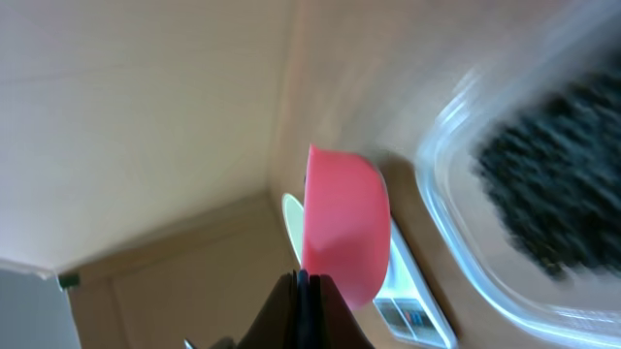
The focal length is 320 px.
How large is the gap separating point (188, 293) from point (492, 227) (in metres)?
1.10

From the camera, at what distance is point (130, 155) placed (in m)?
0.62

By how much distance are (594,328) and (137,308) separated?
47.31 inches

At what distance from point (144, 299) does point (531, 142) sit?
119.4 cm

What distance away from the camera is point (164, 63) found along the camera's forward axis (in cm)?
44.9

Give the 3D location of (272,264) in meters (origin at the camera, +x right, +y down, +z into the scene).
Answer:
(-0.128, 0.330, 1.146)

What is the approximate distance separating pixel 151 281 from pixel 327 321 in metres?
1.19

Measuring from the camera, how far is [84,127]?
19.67 inches

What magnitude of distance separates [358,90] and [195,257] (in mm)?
958

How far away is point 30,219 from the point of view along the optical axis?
0.68m

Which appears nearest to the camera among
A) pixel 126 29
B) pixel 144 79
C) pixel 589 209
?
pixel 589 209

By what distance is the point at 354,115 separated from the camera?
1.290 ft

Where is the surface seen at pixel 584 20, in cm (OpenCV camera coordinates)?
(13.7, -7.6, 15.4)

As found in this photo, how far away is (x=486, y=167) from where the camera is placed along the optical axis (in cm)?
18.2

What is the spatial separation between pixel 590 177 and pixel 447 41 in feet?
0.45

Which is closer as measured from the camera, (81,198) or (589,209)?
(589,209)

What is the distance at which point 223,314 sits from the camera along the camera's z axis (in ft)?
3.51

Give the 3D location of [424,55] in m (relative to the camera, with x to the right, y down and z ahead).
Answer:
(0.096, -0.097, 0.257)

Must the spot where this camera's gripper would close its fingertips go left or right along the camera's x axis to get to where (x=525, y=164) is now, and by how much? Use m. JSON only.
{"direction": "right", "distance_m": 0.115}

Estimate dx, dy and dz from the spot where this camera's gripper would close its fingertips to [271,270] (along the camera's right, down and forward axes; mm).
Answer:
(-130, 317, 1043)

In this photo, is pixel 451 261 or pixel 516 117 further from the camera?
pixel 451 261

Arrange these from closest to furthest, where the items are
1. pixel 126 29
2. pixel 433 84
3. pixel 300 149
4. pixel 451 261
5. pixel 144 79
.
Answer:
1. pixel 433 84
2. pixel 451 261
3. pixel 126 29
4. pixel 144 79
5. pixel 300 149

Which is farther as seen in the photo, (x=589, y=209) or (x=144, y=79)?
(x=144, y=79)

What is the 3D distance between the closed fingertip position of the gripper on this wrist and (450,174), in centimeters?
13.4

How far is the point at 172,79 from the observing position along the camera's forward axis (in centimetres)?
48.5

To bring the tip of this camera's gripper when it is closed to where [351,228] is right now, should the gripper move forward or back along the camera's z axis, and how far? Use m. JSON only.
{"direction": "forward", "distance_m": 0.027}

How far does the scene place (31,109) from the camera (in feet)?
1.40
